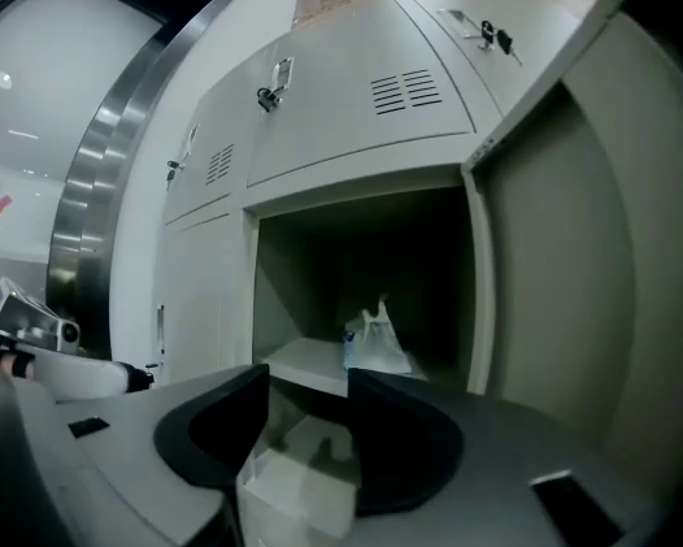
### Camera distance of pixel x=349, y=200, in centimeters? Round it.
20 cm

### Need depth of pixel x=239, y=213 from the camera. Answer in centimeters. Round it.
23 cm

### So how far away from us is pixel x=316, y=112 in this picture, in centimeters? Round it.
20 cm

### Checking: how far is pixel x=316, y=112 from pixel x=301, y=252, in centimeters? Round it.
26 cm

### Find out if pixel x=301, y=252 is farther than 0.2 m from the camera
yep

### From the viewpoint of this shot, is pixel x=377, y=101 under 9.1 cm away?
nope

